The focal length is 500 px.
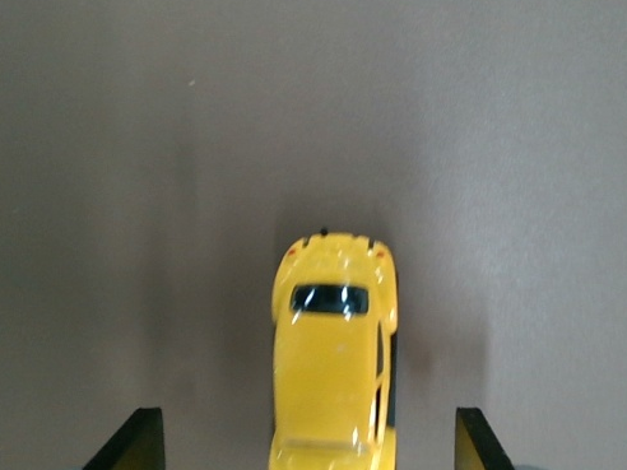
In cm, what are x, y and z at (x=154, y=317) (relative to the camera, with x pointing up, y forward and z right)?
(-3.4, 20.7, -6.5)

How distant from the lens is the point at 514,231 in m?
0.182

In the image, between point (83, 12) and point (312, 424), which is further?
point (83, 12)

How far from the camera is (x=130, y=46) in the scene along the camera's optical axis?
20.2cm

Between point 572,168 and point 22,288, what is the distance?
0.228m

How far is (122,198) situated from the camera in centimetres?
20.6

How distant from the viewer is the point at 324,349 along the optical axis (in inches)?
6.33

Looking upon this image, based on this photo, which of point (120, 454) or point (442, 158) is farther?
point (442, 158)

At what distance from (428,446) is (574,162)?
0.123m

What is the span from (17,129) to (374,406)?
18.2 cm

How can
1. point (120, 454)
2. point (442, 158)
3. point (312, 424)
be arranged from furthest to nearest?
point (442, 158), point (312, 424), point (120, 454)

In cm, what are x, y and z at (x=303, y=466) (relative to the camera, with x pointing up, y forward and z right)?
(-7.9, 16.9, -0.3)

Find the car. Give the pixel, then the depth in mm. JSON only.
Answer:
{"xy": [334, 394], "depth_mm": 160}

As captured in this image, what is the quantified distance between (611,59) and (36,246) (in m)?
0.239

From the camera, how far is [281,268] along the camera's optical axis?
17.7 cm

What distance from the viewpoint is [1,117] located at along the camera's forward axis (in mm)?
212

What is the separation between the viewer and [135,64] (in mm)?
202

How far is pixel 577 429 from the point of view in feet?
0.597
